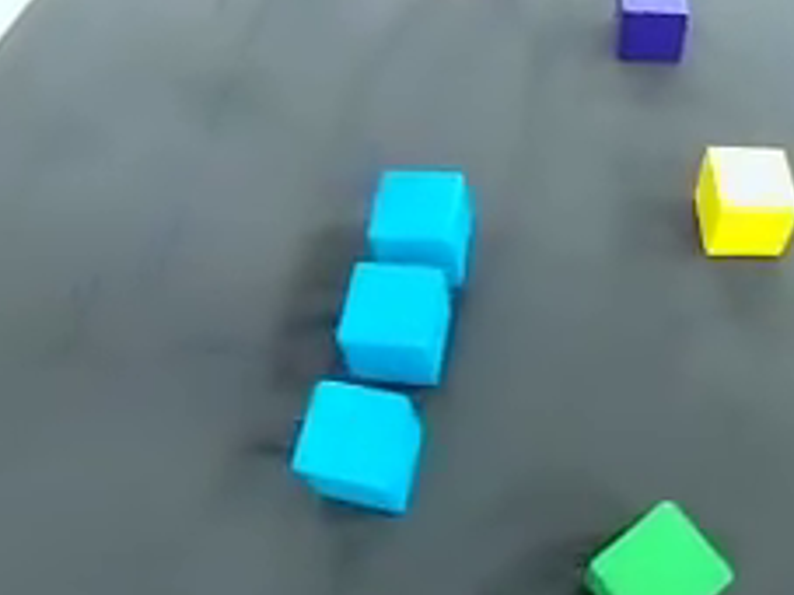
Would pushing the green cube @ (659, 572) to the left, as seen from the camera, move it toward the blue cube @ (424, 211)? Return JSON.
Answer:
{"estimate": "yes"}
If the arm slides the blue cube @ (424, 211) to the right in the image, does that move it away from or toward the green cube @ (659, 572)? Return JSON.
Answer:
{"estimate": "toward"}
